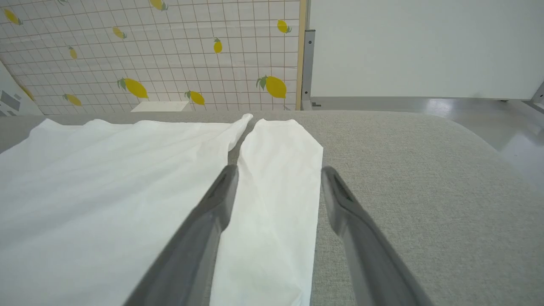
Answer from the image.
Range to point (x=410, y=152)? Reply in plain English. -> 10.5 inches.
Is it point (x=147, y=250) or point (x=497, y=25) that's closer to the camera? Reply in plain English. -> Point (x=147, y=250), it seems.
Quick one: depth of point (x=121, y=236)? Reply in plain English. -> Close to 7.1 inches.
